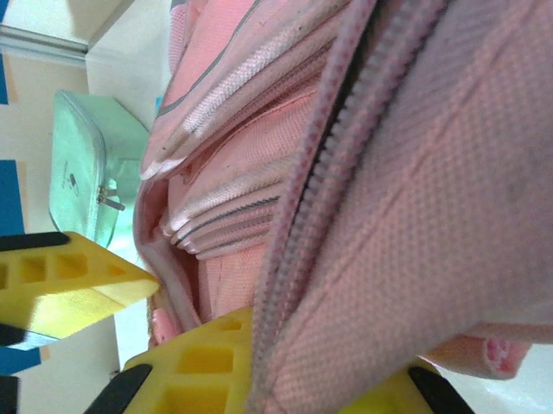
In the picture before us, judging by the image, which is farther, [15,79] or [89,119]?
[15,79]

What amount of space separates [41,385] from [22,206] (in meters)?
0.36

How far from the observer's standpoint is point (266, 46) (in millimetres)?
72

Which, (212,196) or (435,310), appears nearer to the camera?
(435,310)

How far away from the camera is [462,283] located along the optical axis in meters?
0.04

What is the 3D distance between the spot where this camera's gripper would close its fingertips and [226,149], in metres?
0.05

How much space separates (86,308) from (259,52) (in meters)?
0.12

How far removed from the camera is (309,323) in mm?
49

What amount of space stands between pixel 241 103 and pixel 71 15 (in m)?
0.72

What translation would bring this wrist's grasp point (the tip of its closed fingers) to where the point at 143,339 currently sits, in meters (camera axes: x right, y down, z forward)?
(-0.245, 0.212, 0.531)

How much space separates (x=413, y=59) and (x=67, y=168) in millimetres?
631

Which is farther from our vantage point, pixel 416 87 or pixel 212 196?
pixel 212 196

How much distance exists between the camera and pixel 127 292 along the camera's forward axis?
0.441 feet

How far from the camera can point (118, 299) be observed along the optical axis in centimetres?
13.7

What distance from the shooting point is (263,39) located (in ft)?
0.24

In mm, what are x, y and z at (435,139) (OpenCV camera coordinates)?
(20, -9, 42)

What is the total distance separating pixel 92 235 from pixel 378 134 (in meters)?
0.54

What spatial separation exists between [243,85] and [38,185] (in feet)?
2.49

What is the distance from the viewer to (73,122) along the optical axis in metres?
0.50

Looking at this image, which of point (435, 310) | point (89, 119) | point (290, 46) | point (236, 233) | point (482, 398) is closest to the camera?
point (435, 310)

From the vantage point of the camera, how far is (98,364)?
75.4cm

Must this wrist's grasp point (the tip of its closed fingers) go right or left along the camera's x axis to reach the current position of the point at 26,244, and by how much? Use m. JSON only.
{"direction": "left", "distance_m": 0.091}

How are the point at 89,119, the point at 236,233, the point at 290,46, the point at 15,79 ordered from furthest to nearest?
the point at 15,79 → the point at 89,119 → the point at 236,233 → the point at 290,46

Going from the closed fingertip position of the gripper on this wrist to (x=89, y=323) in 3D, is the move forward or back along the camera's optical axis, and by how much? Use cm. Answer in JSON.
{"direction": "forward", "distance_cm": 5.4}

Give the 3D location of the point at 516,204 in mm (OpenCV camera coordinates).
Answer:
(28, 0, 39)

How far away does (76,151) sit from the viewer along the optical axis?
507 millimetres

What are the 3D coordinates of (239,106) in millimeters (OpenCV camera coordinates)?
(-9, -25, 85)
